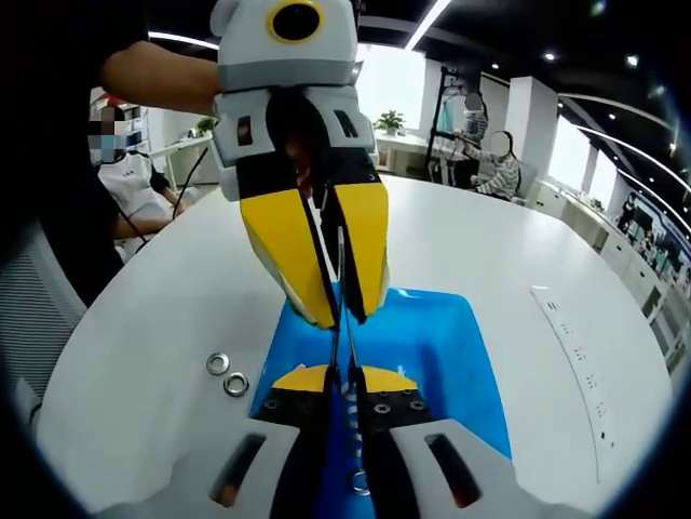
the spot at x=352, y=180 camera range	3.2 inches
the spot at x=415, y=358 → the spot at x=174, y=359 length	7.6 inches
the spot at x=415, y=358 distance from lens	6.3 inches
